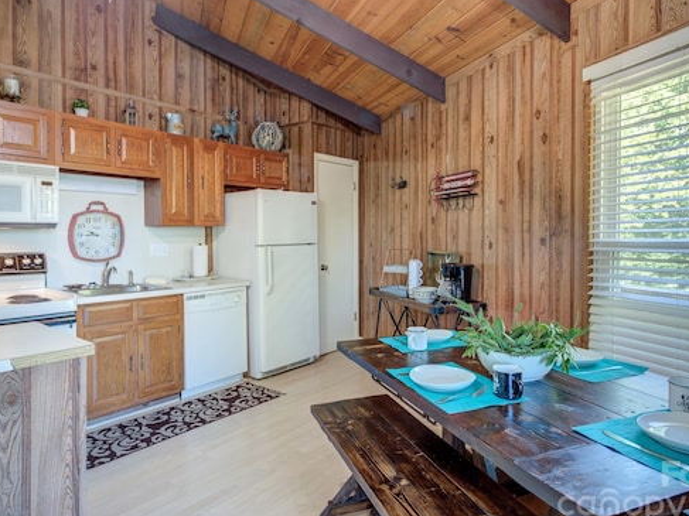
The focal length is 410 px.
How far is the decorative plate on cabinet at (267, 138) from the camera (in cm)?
416.8
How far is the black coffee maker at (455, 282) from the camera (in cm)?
319.1
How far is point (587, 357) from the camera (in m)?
1.73
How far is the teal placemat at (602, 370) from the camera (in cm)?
165.0
